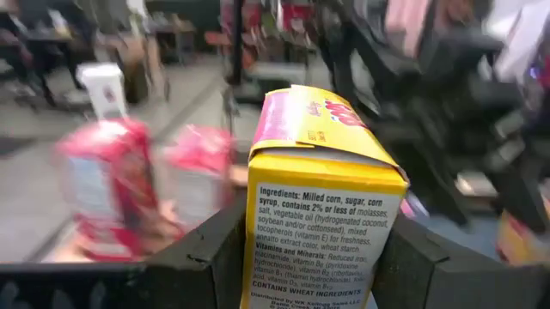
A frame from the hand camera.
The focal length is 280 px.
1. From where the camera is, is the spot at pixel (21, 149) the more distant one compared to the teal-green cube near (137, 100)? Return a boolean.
I'd need a view that shows the teal-green cube, and this one doesn't.
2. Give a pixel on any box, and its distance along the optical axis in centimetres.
(322, 206), 7.3 cm
